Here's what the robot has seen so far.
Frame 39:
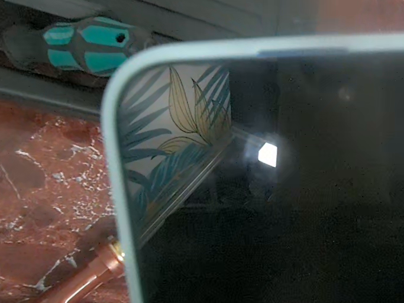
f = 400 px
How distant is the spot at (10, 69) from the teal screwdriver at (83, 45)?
Straight line: 6.9 cm.
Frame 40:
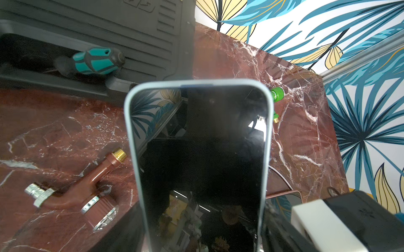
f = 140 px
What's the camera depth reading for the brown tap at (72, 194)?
About 18.9 cm.
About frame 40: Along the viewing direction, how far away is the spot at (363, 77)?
Somewhere near 53.0 cm.
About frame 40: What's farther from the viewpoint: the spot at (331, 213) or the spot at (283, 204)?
My answer is the spot at (283, 204).
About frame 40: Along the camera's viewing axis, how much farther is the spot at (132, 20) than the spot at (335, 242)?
15.2 cm behind.
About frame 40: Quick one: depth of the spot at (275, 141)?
Somewhere near 39.8 cm.
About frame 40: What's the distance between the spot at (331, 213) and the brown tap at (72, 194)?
Close to 27.6 cm.
